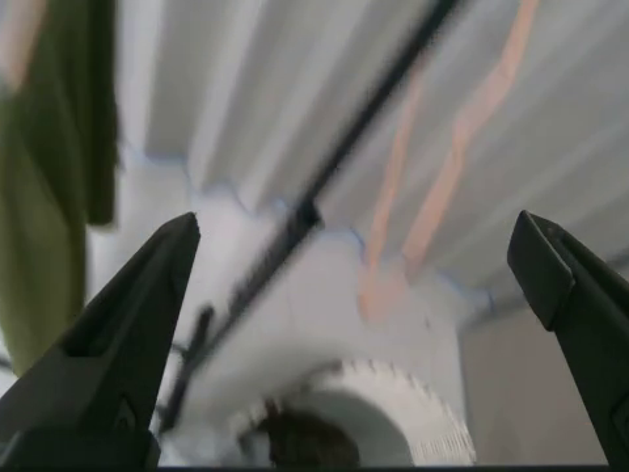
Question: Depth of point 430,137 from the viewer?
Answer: About 105 centimeters.

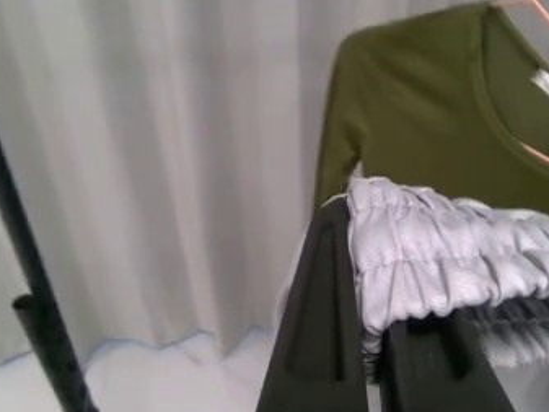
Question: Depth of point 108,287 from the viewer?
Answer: About 136 centimeters.

